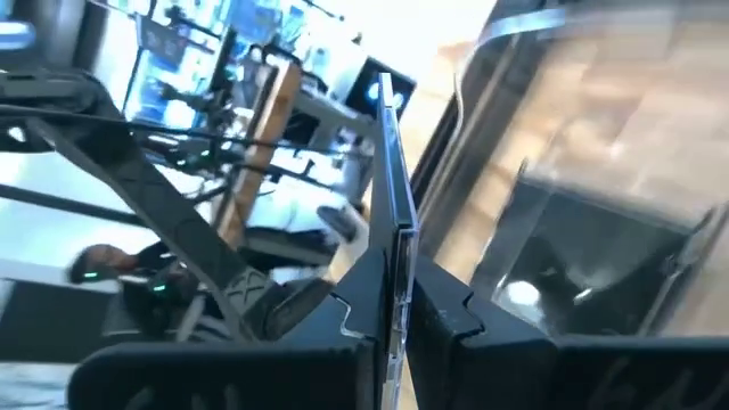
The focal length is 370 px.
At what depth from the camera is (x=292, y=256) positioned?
146.6 cm

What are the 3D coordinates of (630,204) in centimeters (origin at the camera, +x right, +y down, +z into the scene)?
(16.7, -0.1, 22.8)

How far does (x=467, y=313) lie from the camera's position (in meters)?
0.066

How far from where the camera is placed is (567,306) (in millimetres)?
243

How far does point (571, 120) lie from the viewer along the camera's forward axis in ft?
0.911

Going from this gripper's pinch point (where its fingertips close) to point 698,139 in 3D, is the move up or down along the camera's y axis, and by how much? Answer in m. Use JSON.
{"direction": "up", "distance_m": 0.056}

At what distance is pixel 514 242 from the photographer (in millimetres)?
286

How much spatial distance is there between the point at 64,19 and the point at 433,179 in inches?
156.90

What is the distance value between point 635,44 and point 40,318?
3.194 meters

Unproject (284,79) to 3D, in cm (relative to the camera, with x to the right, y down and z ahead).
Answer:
(-24.8, -40.0, 116.9)

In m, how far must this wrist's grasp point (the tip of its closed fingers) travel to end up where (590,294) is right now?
0.188

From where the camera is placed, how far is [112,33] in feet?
10.454

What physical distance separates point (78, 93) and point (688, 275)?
442mm

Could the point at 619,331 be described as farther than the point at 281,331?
No

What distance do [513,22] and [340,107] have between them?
3.474 ft

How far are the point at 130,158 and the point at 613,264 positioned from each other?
0.382 m

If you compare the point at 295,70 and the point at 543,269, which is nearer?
the point at 543,269

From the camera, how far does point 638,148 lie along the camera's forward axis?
23.4 cm

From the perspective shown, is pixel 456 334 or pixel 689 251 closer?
pixel 456 334

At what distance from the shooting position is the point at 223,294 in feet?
1.102

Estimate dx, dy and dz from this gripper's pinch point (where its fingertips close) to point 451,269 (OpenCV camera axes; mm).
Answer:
(72, 41, 234)

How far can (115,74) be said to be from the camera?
10.666 feet

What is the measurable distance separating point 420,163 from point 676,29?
8.79 inches

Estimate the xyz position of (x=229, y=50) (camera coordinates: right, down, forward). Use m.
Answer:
(-0.850, -0.989, 2.352)

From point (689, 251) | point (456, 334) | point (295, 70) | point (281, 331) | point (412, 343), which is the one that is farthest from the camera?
point (295, 70)

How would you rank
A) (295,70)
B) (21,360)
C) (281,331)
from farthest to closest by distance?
(21,360)
(295,70)
(281,331)

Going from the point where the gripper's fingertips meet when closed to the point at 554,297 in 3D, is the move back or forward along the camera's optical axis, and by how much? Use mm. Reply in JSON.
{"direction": "forward", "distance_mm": 143}
